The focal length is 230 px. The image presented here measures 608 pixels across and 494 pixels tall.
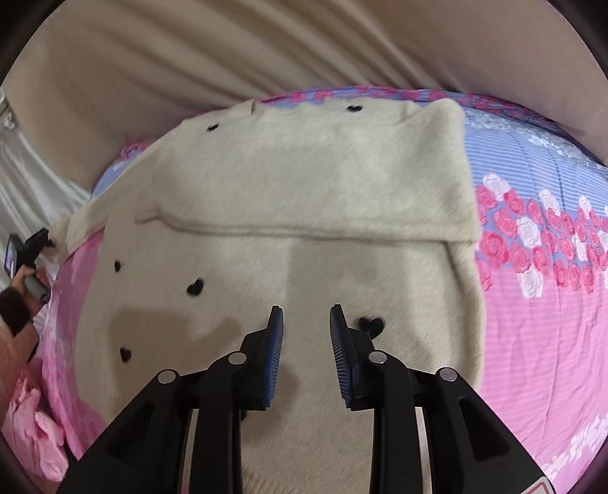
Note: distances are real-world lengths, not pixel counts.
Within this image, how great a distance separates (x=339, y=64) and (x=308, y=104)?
3.13 inches

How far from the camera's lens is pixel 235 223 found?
216mm

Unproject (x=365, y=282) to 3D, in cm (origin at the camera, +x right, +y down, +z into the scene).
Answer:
(4.5, 1.9, 17.3)

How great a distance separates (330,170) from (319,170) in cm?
1.1

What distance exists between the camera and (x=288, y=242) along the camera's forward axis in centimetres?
20.0

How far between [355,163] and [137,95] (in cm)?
42.1

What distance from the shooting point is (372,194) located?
19.4 cm

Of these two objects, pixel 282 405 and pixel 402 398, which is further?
pixel 282 405

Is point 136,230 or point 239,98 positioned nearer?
point 136,230

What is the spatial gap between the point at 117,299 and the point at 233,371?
264 mm

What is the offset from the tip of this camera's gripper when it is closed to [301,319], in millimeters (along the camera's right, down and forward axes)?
(-4, 9, 43)

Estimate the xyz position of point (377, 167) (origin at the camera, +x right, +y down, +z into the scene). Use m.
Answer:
(0.068, -0.085, 0.205)

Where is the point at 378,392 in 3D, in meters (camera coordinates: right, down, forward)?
(0.024, 0.045, 0.066)

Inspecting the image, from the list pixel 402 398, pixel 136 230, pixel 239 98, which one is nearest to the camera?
pixel 402 398

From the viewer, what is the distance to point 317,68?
10.18 inches

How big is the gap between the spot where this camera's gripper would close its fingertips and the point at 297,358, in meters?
0.049

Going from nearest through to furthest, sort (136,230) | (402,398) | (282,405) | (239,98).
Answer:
(402,398)
(282,405)
(136,230)
(239,98)

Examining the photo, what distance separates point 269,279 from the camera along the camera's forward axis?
190mm

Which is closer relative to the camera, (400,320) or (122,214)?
(400,320)

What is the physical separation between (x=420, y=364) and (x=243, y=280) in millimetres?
155

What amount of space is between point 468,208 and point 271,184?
0.602 feet

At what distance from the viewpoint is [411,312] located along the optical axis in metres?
0.156

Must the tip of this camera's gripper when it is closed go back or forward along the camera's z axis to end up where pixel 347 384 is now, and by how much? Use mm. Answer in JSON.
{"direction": "back", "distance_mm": 55}

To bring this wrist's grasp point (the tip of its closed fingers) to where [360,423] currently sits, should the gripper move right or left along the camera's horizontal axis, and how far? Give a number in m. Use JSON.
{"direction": "right", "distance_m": 0.037}

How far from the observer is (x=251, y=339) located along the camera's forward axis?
0.310ft

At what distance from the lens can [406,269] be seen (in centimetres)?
16.9

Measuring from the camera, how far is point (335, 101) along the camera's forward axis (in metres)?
0.282
